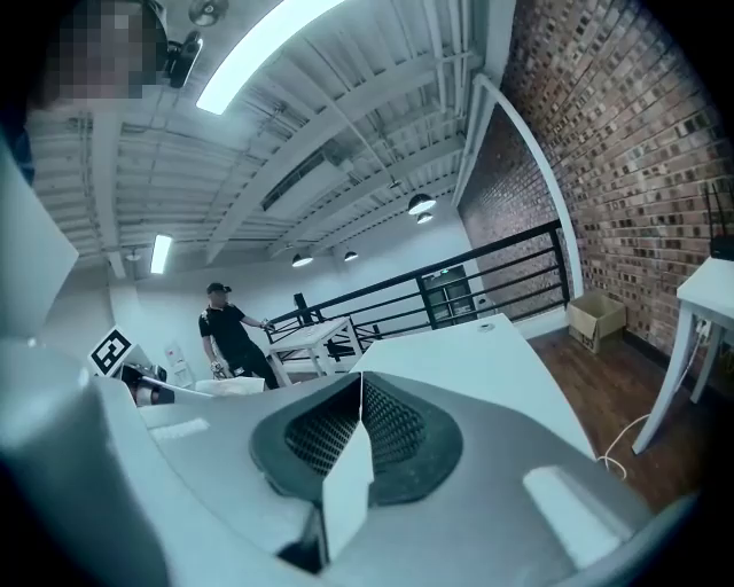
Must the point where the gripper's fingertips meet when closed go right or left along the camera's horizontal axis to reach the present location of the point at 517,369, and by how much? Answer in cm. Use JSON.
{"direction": "right", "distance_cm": 34.6}

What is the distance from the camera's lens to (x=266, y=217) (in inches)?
115.02

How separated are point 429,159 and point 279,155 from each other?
7.582 feet

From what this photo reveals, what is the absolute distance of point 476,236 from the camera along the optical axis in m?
3.935

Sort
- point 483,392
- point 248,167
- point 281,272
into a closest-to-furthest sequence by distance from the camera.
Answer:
1. point 483,392
2. point 248,167
3. point 281,272

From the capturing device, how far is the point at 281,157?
62.35 inches

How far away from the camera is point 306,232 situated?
368.8 centimetres

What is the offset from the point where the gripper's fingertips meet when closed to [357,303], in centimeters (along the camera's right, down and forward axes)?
(-31.2, 48.4, 556.4)

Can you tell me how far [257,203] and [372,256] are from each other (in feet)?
12.108

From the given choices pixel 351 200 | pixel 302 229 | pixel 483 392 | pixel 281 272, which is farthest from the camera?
pixel 281 272

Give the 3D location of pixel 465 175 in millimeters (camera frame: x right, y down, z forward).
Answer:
(1980, -2243, 2880)

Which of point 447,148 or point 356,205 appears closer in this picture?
point 447,148

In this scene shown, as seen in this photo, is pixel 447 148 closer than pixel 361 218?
Yes

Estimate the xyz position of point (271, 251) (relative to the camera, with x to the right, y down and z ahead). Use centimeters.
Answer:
(-254.6, -94.0, 423.2)

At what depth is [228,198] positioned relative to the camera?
1975mm

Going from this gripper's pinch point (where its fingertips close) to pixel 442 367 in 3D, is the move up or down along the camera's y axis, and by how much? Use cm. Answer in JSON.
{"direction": "down", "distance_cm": 17.7}

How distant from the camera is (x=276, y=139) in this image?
4.760 ft

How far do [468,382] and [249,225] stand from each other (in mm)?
3858

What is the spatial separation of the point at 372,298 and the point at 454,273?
2.692 meters

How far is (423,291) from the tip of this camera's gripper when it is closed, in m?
1.596

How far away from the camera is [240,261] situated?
3.607m

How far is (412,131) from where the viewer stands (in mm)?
1966

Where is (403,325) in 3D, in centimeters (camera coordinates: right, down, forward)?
(114.4, 120.7, 534.6)

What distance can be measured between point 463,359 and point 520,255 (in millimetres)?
2639

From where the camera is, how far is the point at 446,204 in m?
4.543

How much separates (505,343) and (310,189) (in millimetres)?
2657

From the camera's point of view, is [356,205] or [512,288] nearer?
[512,288]
